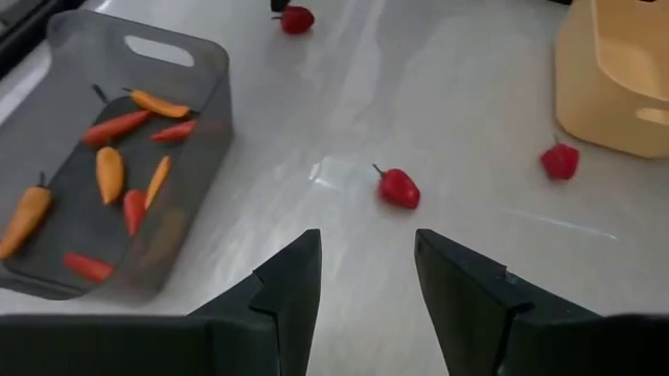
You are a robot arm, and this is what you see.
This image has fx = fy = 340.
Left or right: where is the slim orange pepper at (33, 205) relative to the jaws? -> Left, as far as I can tell.
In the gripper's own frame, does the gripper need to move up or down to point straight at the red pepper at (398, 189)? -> To aim directly at the red pepper at (398, 189), the end effector must shift, in its own frame, down.
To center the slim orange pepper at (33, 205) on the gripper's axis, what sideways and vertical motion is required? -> It's 233 millimeters to the left and 38 millimeters down in the gripper's frame.
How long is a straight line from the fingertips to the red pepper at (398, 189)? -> approx 177 millimeters
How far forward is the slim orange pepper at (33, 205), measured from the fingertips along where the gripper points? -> Looks like 130 millimeters.
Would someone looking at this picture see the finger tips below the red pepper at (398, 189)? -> Yes.
